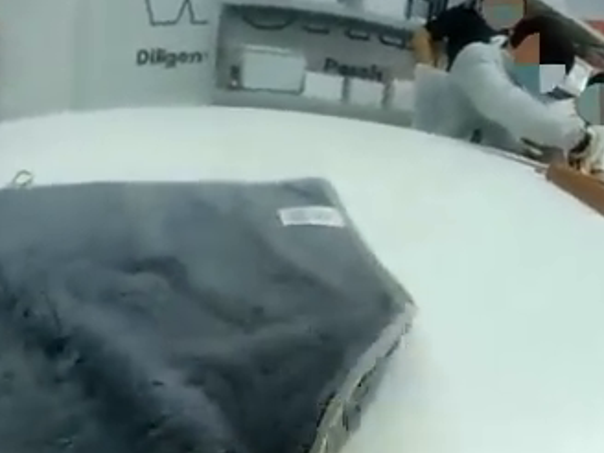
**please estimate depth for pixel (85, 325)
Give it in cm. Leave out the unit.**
16.5

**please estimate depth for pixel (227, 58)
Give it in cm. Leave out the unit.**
235.0

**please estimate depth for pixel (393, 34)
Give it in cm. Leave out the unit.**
259.4

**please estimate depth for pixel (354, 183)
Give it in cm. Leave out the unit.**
46.3

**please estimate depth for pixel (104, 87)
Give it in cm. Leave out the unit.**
238.2

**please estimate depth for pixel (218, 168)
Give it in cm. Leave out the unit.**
45.8

